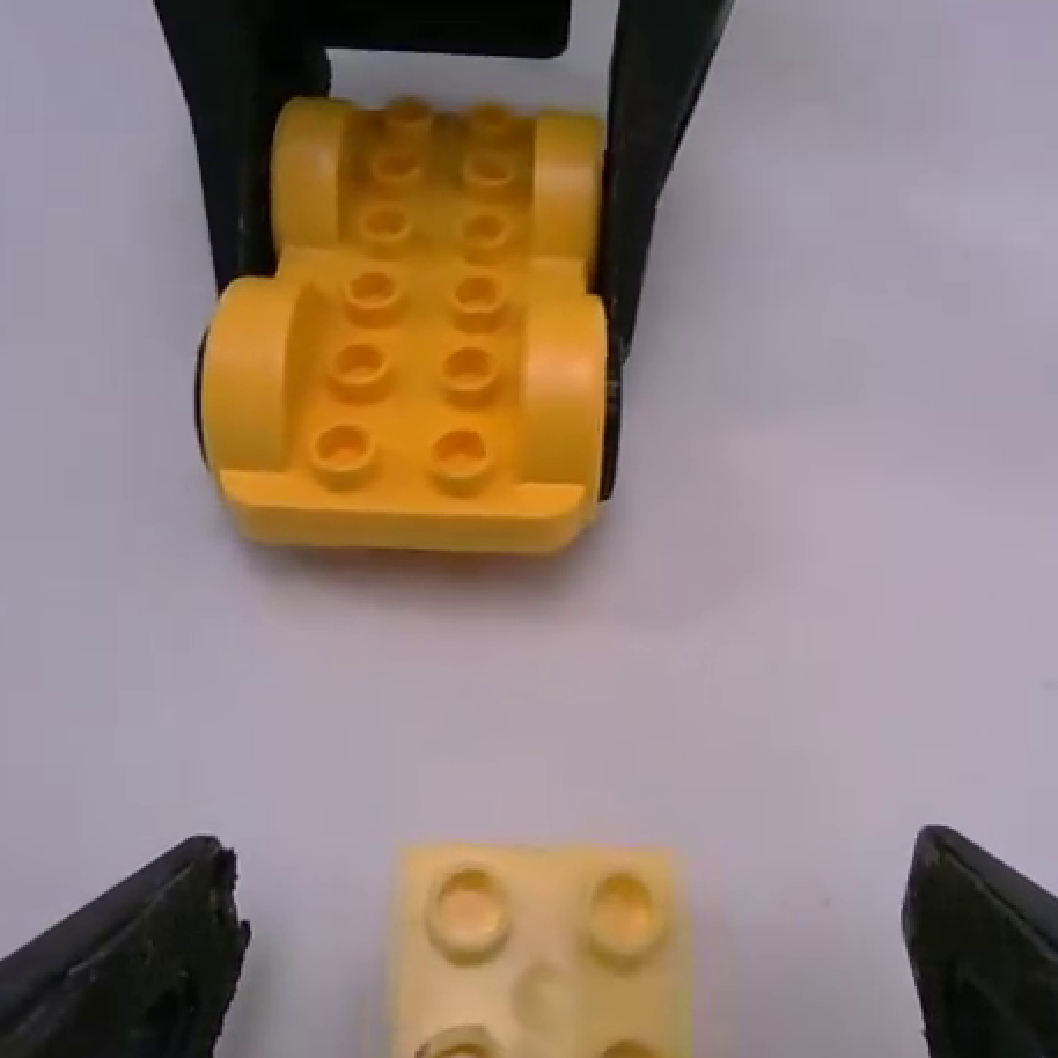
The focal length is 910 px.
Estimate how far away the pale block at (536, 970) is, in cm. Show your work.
Real size ≈ 3.1 cm
Opposite edges: (390, 970), (688, 970)
Apparent size = 688 - 390 = 298 px
Distance = focal length × real size / apparent size = 910 × 3.1 / 298 = 9.5 cm
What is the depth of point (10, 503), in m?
0.142
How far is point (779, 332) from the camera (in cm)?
19.0
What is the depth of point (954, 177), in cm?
23.5
